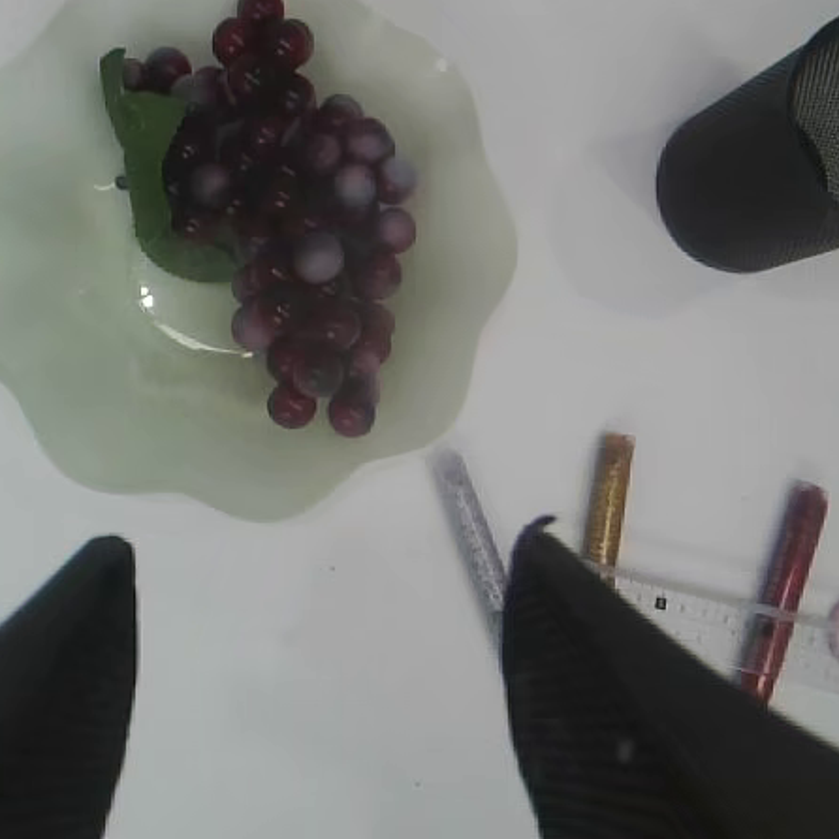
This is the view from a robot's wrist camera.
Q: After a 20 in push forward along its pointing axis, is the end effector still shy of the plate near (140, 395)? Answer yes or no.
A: no
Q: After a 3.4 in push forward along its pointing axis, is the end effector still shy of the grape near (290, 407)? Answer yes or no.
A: yes
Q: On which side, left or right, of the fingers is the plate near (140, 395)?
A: Left, I think.
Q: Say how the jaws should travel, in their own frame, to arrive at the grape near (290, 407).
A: Move 0.4 in to the left, 2.6 in down and 8.2 in forward.
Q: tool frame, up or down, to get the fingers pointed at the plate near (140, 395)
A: You'd move down.
